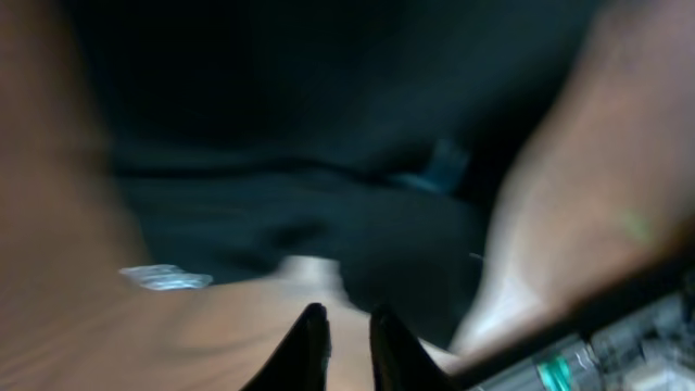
Give the depth of the black garment near [304, 217] relative to the camera.
A) 20.6 cm
B) 11.2 cm
A
Distance of the point at [518, 51] from camera < 10 cm?
A) No
B) Yes
A
The point at [652, 50] closer than the point at [442, 292]?
A) No
B) Yes
B
Please give distance of the black garment near [304, 217] from the point at [518, 51].
A) 9.5 cm
B) 14.5 cm
C) 6.2 cm
B
What's the depth of the point at [249, 19] in this frame?
A) 34.0 cm
B) 15.6 cm
C) 74.2 cm
B
i need the depth for the point at [125, 236]
A) 12.2 cm
B) 19.3 cm
B
How much is the distance from the point at [70, 203] to the point at [125, 236]?
A) 0.5 cm
B) 1.6 cm
C) 3.0 cm
D) 0.9 cm
C
